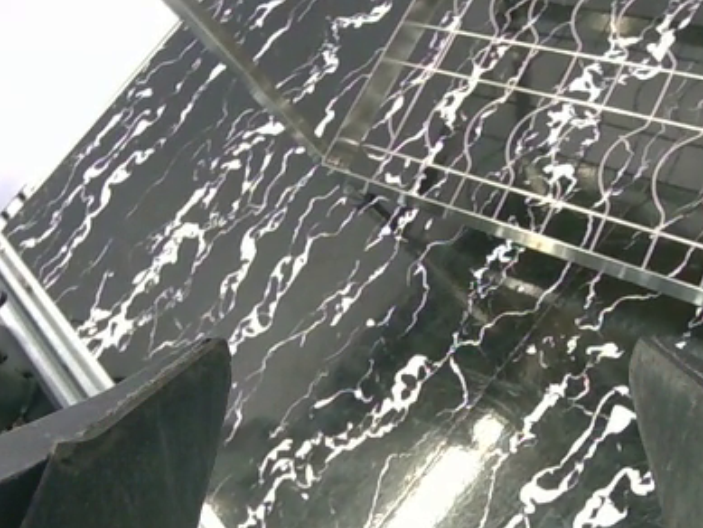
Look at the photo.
**Question:** From the camera's point of view, is the surface at <521, 301> more than 1 m away?
**Answer:** No

**Question:** Tell me the distance from the viewpoint to the surface at <168, 405>. Answer in a sentence.
**Answer:** Seen from the camera, the surface at <168, 405> lies at a depth of 0.121 m.

**Question:** Could you estimate how far the surface at <163, 266> is from the camera? Answer in a sentence.
**Answer:** The surface at <163, 266> lies at roughly 0.717 m from the camera.

**Question:** Need depth of the surface at <338, 393> from the camera. Answer in a sentence.
**Answer:** Seen from the camera, the surface at <338, 393> lies at a depth of 0.568 m.

**Question:** what is distance of the surface at <235, 518> to the camera
Answer in a sentence.
**Answer:** From the viewpoint of this photo, the surface at <235, 518> is 0.568 m away.

**Question:** depth from camera for the surface at <543, 6>
Answer in a sentence.
**Answer:** The distance from the camera to the surface at <543, 6> is 0.624 m.

**Question:** Quick one: depth of the surface at <326, 82>? Answer in a sentence.
**Answer:** The surface at <326, 82> lies at roughly 0.714 m from the camera.

**Question:** Estimate, in the real 3D scene, the distance from the surface at <326, 82> to the surface at <521, 301>. Answer in a sentence.
**Answer:** The segment joining the surface at <326, 82> and the surface at <521, 301> has a length of 0.321 m.

